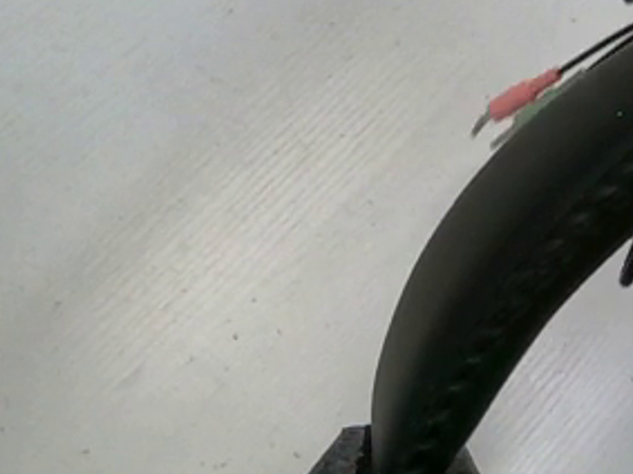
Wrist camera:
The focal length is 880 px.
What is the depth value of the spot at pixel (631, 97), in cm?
Approximately 9.5 cm.

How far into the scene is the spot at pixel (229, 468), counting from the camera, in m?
I'd say 0.385 m.

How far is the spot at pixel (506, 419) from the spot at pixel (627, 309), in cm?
About 8.4 cm apart.

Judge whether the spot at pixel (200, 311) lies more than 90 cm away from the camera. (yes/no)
No

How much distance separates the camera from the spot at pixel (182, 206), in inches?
Maybe 15.9 in.

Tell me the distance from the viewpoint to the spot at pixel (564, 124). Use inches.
Looks like 3.9 in.

